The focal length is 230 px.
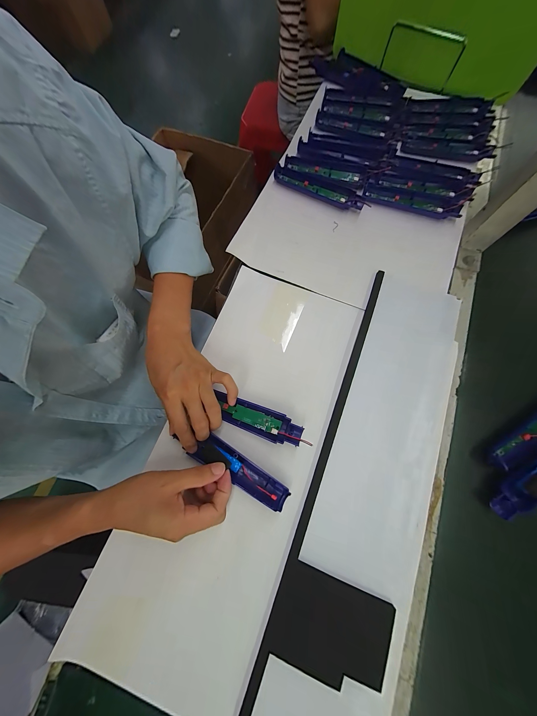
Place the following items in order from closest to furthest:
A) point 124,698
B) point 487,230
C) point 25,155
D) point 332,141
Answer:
1. point 25,155
2. point 124,698
3. point 487,230
4. point 332,141

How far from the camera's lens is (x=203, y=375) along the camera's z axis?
291 mm

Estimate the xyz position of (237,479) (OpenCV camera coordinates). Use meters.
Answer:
(-0.041, 0.158, 0.296)

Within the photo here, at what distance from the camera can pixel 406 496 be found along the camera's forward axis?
302 mm

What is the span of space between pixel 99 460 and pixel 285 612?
387mm

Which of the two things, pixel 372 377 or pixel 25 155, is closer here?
pixel 25 155

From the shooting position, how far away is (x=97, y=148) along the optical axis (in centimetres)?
20.4

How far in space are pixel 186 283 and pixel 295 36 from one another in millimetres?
909

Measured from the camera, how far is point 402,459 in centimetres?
31.9

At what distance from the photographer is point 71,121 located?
186 mm

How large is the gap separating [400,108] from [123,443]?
850 millimetres

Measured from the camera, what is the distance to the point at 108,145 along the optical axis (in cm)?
21.4

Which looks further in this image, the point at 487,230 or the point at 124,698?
the point at 487,230

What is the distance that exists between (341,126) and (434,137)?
196 mm

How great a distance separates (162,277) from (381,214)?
0.401 meters

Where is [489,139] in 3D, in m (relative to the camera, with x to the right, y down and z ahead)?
(0.447, -0.441, 0.460)

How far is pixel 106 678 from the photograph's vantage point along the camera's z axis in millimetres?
257

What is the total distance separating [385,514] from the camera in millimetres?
300

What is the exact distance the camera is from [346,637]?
11.38 inches

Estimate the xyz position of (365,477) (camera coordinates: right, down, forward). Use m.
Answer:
(0.138, 0.170, 0.323)

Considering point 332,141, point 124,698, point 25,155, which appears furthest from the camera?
point 332,141

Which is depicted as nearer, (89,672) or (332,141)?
(89,672)

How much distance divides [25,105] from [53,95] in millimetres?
24
